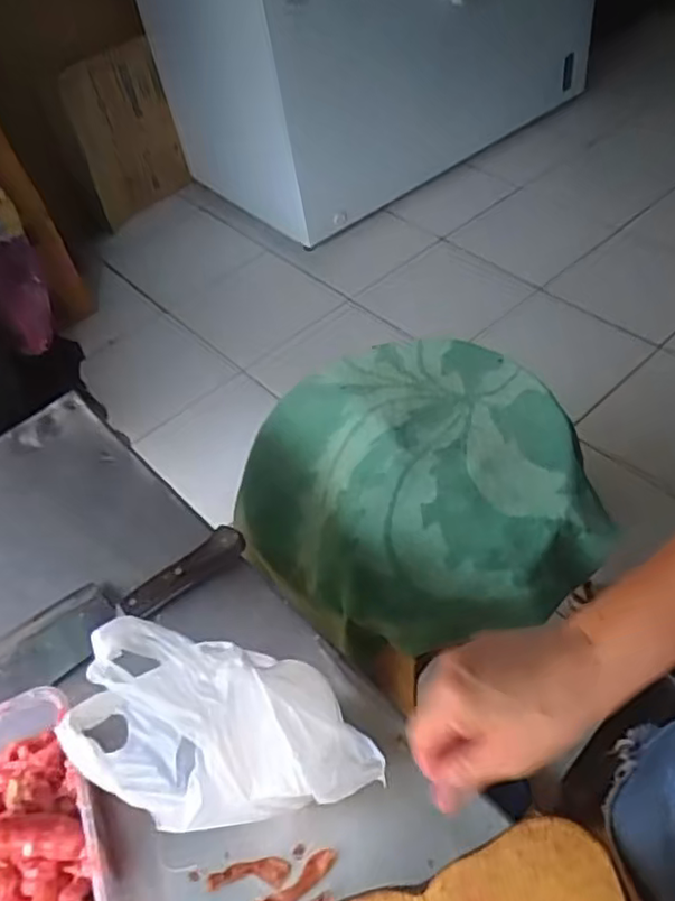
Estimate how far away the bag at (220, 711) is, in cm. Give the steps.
Edges: (79, 703), (386, 784)
Physical size ~ 22.5 cm
Apparent size = sqrt((386 - 79)**2 + (784 - 703)**2) = 318 px
Focal length ~ 710 px
Distance from the camera = focal length * physical size / apparent size = 710 * 22.5 / 318 = 50.2 cm
